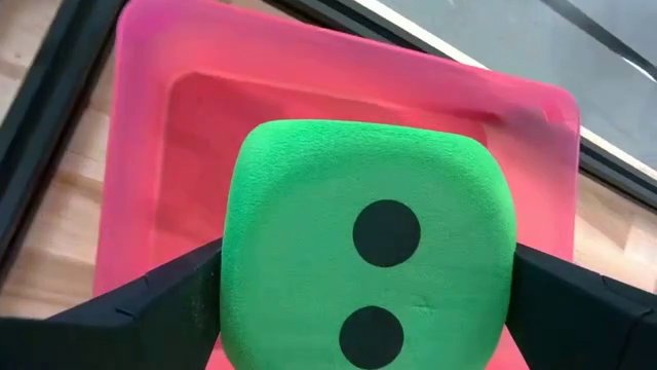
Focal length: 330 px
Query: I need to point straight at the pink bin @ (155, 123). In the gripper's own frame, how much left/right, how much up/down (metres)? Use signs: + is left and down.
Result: [0.111, -0.025]
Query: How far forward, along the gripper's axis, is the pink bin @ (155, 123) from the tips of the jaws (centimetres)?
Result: 9.4
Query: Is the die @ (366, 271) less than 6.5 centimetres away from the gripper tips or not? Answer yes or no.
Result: yes
